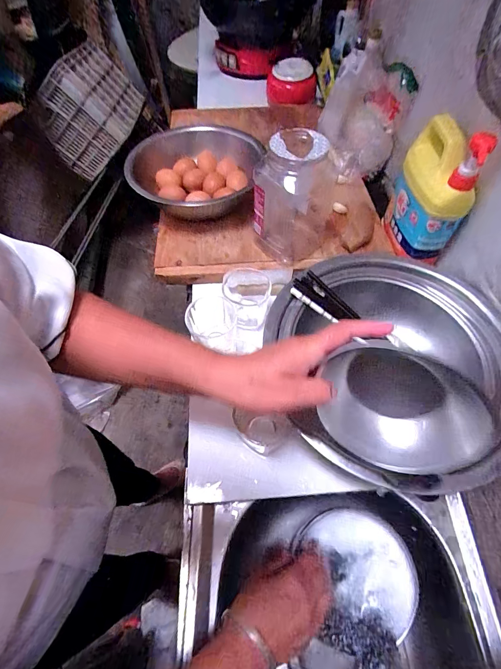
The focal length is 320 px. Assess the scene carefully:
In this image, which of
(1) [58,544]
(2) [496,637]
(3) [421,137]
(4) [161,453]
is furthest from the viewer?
(4) [161,453]

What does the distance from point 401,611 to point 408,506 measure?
0.121 m

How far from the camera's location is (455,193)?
0.447 meters

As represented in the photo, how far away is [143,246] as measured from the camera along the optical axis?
1.605 m

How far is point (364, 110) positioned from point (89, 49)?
4.265 feet

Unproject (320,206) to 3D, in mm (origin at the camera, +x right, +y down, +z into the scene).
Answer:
(136, -250, 628)

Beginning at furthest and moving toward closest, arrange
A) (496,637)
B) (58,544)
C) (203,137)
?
(203,137) > (496,637) > (58,544)

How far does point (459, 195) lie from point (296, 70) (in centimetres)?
69.7

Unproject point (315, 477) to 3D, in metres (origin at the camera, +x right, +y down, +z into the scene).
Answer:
(0.081, 0.179, 0.402)

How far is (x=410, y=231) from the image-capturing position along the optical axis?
523mm

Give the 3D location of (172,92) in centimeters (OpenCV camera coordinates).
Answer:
(-39.9, -123.7, 164.3)

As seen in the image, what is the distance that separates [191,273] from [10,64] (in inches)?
37.28

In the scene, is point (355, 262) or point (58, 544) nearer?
point (58, 544)

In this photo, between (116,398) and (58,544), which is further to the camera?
(116,398)

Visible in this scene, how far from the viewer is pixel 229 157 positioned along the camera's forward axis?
655 mm

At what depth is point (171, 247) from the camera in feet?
1.928

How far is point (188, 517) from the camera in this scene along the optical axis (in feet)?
1.346

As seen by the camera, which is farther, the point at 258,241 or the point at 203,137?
the point at 203,137

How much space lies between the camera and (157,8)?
1.423 m

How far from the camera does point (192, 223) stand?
0.627 m

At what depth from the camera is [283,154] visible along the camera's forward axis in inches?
17.09

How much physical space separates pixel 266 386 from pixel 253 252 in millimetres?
381

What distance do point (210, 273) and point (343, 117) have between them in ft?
1.832
